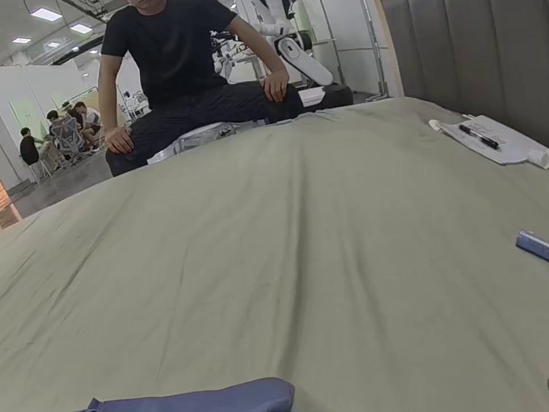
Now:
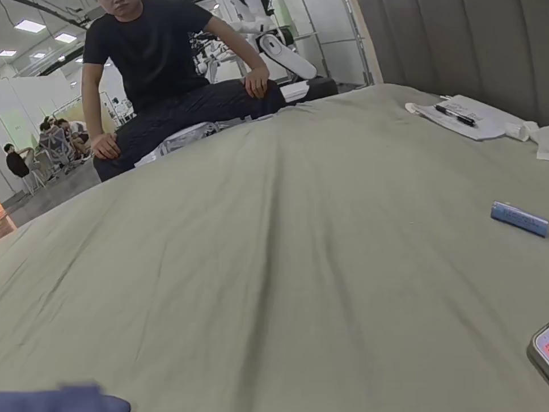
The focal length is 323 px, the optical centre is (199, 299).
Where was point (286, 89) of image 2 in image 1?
[303, 94]
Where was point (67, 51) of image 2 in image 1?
[81, 41]
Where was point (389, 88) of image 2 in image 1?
[411, 102]
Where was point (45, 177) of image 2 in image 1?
[51, 167]
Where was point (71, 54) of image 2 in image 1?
[85, 45]
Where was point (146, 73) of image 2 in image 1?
[165, 69]
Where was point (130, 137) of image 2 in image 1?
[145, 132]
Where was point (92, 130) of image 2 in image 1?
[106, 123]
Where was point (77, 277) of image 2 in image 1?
[92, 276]
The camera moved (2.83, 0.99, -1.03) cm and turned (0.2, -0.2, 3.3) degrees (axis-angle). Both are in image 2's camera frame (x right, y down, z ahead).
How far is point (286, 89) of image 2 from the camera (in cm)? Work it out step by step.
Same point in image 1: (303, 94)
Lens distortion: too large to triangulate
Depth by eye: about 204.4 cm
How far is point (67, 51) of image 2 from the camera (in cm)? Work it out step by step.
Same point in image 1: (81, 41)
Lens distortion: too large to triangulate
Depth by eye: about 562.1 cm
